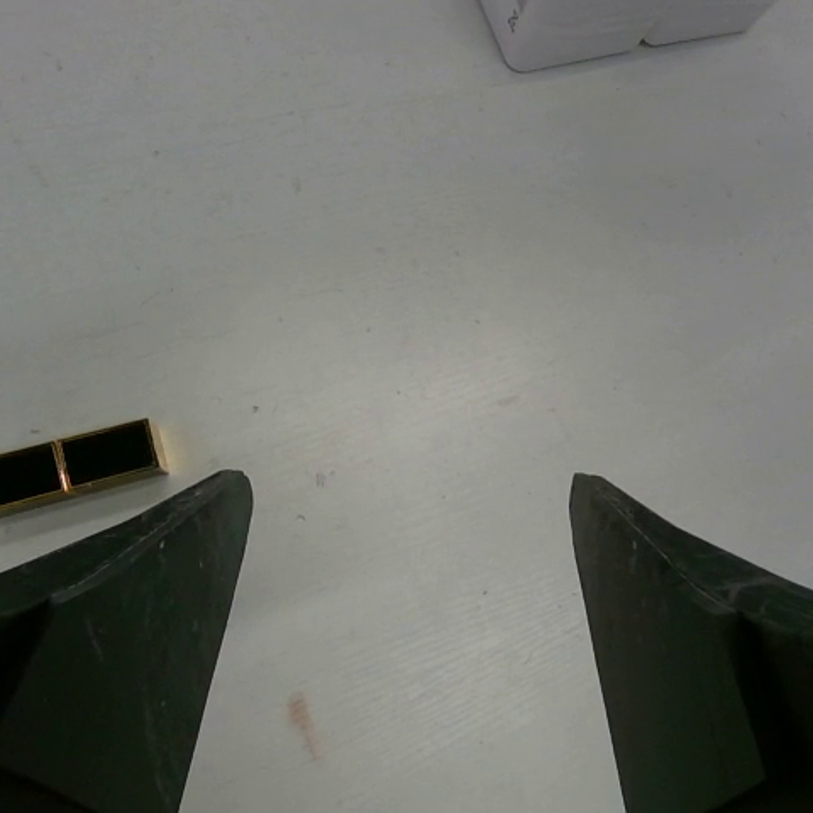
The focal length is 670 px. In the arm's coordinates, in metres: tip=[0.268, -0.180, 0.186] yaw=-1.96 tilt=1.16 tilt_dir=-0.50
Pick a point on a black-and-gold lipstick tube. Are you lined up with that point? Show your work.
Black-and-gold lipstick tube: pixel (63, 466)
Where the gripper would land, going straight down: (331, 540)
Gap right in the picture ≈ -0.112 m
Gap up in the picture ≈ 0.025 m
Picture right, in the arm's axes = (cos(yaw), sin(yaw)) = (cos(-1.96), sin(-1.96)) = (-0.379, -0.925)
Picture up, in the arm's axes = (-sin(yaw), cos(yaw)) = (0.925, -0.379)
Move = gap right × picture right + gap up × picture up = -0.112 × (-0.379, -0.925) + 0.025 × (0.925, -0.379) = (0.066, 0.094) m
New position = tip + move = (0.268, -0.180) + (0.066, 0.094) = (0.334, -0.086) m
Distance to move = √(0.066² + 0.094²) = 0.115 m
Lined up (within 0.02 m)? 0.115 ≥ 0.02, so no
